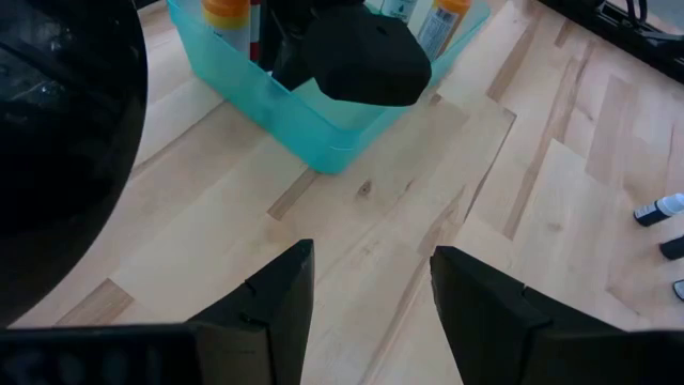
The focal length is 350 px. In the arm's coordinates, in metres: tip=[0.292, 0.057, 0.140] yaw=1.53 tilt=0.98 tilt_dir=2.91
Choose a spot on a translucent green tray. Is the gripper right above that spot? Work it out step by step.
Translucent green tray: pixel (324, 127)
Going straight down, the gripper lands at: (304, 343)
Offset right in the image ≈ -0.006 m, after correcting for the viewing angle (in raw pixels, the point is right of the landing spot)
Offset up in the image ≈ 0.123 m
Image right, in the arm's axes = (cos(yaw), sin(yaw)) = (cos(1.53), sin(1.53)) = (0.041, 0.999)
Image up, in the arm's axes = (-sin(yaw), cos(yaw)) = (-0.999, 0.041)
Move = offset right × image right + offset up × image up = -0.006 × (0.041, 0.999) + 0.123 × (-0.999, 0.041) = (-0.123, -0.001) m
New position = tip + move = (0.292, 0.057) + (-0.123, -0.001) = (0.169, 0.056) m
Length of the move = √((-0.123)² + (-0.001)²) = 0.123 m
Lined up (within 0.02 m)? 0.123 ≥ 0.02, so no
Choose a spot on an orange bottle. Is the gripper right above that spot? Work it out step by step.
Orange bottle: pixel (440, 20)
Going straight down, the gripper lands at: (304, 343)
Offset right in the image ≈ 0.101 m
Offset up in the image ≈ 0.284 m
Image right, in the arm's axes = (cos(yaw), sin(yaw)) = (cos(1.53), sin(1.53)) = (0.041, 0.999)
Image up, in the arm's axes = (-sin(yaw), cos(yaw)) = (-0.999, 0.041)
Move = offset right × image right + offset up × image up = 0.101 × (0.041, 0.999) + 0.284 × (-0.999, 0.041) = (-0.280, 0.113) m
New position = tip + move = (0.292, 0.057) + (-0.280, 0.113) = (0.012, 0.170) m
Length of the move = √((-0.280)² + 0.113²) = 0.302 m
Lined up (within 0.02 m)? 0.302 ≥ 0.02, so no
